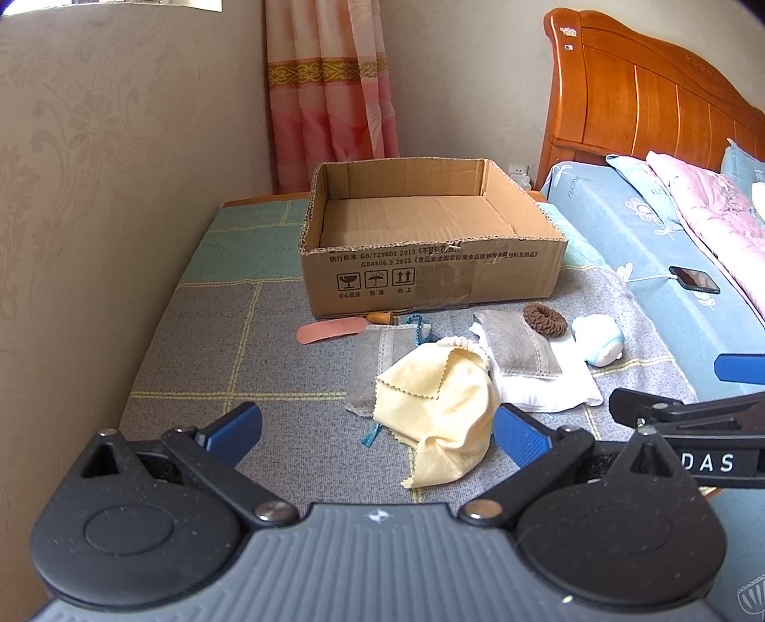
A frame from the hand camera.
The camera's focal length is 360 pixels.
### Where, left or right, would the light blue soft toy be in a top-bottom flipped copy of the picture?
1) right
2) left
1

### For someone facing the lens head-on, which arm, right or left, would have to reach across their body to touch the brown scrunchie?
1) left
2) right
2

### In a largest-first ranking, would it be wrong to place the yellow cloth at (436, 400) ahead of the light blue soft toy?
1) yes
2) no
2

